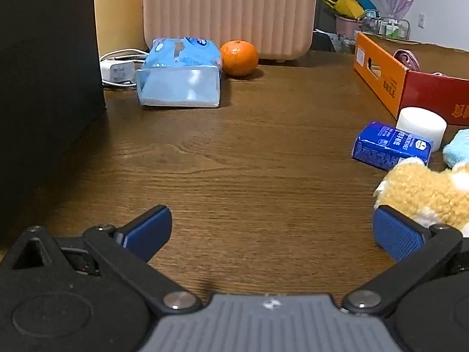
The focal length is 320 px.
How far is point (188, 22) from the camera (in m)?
0.51
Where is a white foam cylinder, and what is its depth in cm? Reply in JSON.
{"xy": [419, 121], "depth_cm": 33.0}
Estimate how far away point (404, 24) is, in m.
2.01
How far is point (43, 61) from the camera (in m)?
0.23
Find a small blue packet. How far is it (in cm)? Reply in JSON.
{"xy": [381, 144], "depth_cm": 29.2}
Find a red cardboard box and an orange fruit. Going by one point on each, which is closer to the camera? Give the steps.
Red cardboard box: pixel (466, 97), depth ≈ 37.8 cm
Orange fruit: pixel (240, 56), depth ≈ 47.2 cm
Compare the depths: 37.8 < 47.2
Answer: red cardboard box
